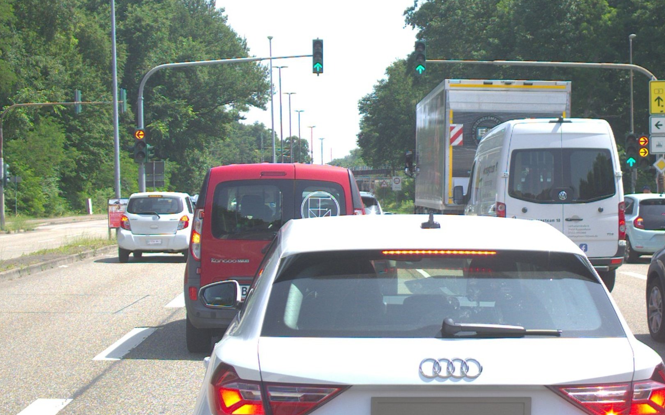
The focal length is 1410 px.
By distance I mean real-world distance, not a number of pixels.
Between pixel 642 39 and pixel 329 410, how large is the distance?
2938 inches

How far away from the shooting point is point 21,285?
22.6 metres

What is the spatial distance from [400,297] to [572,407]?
728 millimetres

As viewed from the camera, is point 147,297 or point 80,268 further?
point 80,268

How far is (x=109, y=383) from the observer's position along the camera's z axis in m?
11.1

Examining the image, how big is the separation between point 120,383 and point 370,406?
710 centimetres

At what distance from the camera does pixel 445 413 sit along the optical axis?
14.5 ft

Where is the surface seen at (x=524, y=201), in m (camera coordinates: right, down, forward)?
(2.82, -0.09, 20.75)

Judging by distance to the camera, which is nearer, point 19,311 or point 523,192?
point 19,311

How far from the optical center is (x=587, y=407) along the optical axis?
179 inches

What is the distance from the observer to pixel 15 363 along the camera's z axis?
12406 millimetres

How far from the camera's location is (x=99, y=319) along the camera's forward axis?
55.0ft

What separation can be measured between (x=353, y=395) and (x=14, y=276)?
19.7 meters

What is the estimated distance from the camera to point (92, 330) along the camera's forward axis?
15533 millimetres

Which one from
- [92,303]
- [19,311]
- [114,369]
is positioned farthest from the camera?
[92,303]

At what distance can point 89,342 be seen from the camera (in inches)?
558

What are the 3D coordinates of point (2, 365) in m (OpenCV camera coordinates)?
(-2.87, 1.36, 12.27)

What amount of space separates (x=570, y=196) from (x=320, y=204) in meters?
8.57

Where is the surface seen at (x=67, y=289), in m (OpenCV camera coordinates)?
(-4.09, 1.26, 21.81)

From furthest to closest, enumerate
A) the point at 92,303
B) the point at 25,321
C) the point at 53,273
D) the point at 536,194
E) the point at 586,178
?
the point at 53,273
the point at 536,194
the point at 586,178
the point at 92,303
the point at 25,321

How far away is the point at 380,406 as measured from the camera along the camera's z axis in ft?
14.7

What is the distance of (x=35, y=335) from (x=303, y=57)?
33.5 metres

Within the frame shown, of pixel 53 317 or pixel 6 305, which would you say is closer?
pixel 53 317
